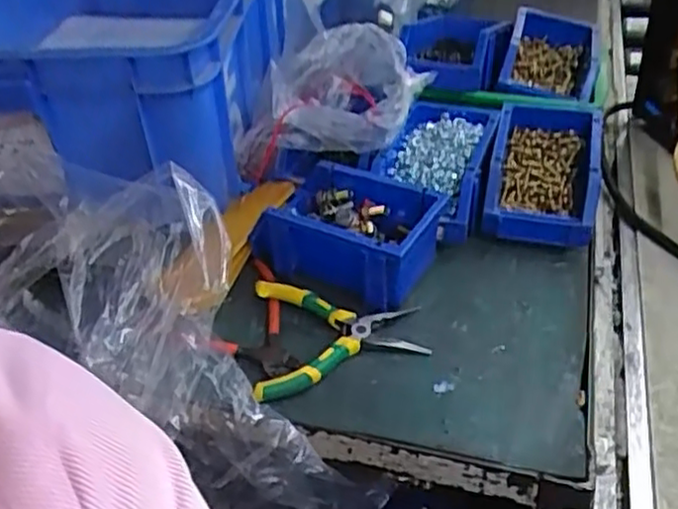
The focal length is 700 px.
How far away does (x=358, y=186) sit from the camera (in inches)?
25.79

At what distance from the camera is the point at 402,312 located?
590 millimetres

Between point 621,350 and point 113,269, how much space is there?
0.45 metres

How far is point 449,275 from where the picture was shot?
64.1cm

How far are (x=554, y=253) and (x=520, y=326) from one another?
0.339 feet

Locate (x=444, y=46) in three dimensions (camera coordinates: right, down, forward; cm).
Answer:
(13.1, -25.8, 86.5)

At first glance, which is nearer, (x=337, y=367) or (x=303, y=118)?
(x=337, y=367)

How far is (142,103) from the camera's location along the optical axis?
0.61m

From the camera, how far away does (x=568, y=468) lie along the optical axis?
1.558ft

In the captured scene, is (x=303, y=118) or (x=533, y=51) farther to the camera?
(x=533, y=51)

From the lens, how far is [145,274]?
60.5cm

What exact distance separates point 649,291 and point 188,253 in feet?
1.43

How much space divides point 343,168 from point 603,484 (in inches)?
13.69

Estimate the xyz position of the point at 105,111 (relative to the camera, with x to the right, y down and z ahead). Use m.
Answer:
(-0.203, -0.124, 0.606)

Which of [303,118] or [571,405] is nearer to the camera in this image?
[571,405]

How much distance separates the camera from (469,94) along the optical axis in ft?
2.54

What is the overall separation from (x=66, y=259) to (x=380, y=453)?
12.61 inches

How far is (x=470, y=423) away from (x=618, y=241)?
0.32 meters

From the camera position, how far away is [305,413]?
1.731 feet

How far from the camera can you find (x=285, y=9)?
31.02 inches

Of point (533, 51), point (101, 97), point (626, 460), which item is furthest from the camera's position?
point (533, 51)

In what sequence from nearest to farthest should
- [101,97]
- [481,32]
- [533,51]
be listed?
[101,97], [481,32], [533,51]

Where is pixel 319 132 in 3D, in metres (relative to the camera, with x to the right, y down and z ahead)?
(-0.019, -0.118, 0.673)
